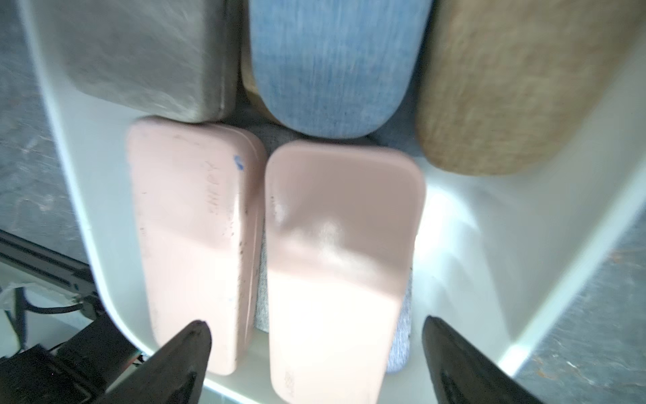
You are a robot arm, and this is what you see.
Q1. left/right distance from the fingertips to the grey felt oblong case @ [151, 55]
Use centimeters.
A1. My estimate is 6.8cm left.

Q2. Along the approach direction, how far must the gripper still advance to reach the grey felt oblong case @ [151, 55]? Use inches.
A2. Around 1.7in forward.

